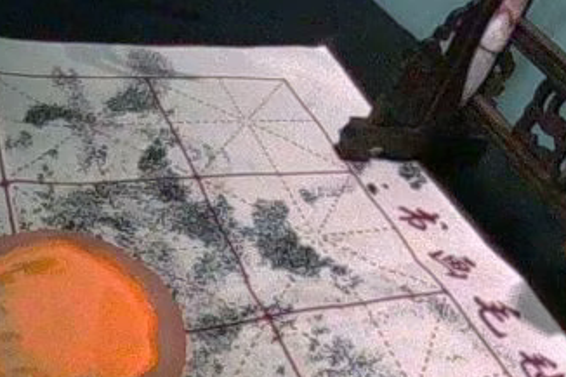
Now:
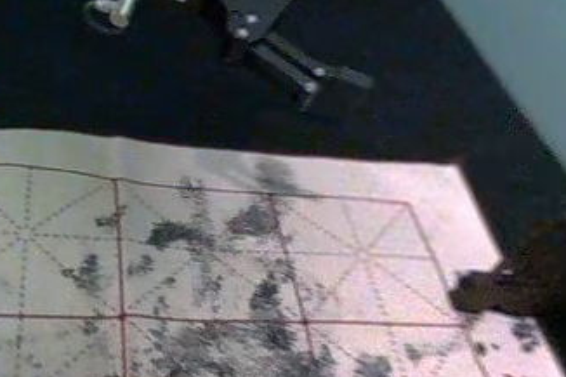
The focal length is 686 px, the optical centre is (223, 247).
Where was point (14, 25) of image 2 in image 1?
out of view
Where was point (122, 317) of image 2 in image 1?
[4, 184]
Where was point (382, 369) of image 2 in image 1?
[280, 210]
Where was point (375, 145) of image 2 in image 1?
[245, 34]
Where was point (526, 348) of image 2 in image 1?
[414, 185]
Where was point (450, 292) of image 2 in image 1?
[336, 145]
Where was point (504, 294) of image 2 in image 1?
[386, 135]
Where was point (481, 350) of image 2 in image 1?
[372, 189]
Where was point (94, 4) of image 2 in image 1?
out of view
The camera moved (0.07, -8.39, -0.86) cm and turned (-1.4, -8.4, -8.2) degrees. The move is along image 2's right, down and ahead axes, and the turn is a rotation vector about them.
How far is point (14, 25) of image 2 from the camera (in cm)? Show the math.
In image 1: out of view, so can't triangulate
Depth ≈ 49.2 cm
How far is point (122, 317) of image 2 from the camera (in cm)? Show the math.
In image 1: (4, 184)
Lens distortion: small
With the camera's turn undone = (4, 184) rotated by (1.4, 8.4, 8.2) degrees = (122, 147)
Disparity in y = 147 − 317 = -170 px
Pixels from centre = 147 − 247 = -100 px
Depth = (focal length × move down − pixels from centre × move ahead) ÷ disparity = (686 × (-8.39) − (-100) × (-0.86)) ÷ (-170) = (-5755.54 − 86) ÷ (-170) = -5841.54 ÷ (-170) = 34.4 cm
